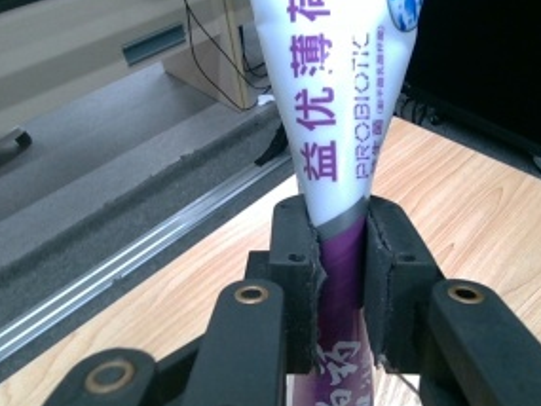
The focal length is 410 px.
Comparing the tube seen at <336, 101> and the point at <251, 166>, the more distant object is the point at <251, 166>.
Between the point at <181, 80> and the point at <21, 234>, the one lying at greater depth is the point at <181, 80>.
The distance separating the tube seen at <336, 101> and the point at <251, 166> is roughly 135 centimeters.
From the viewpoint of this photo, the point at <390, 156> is 47 centimeters away.
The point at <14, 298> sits 115 centimeters from the camera.
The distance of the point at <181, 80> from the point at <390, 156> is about 160 centimeters.
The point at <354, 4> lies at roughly 8 centimeters from the camera.
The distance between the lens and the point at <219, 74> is 162 centimeters.
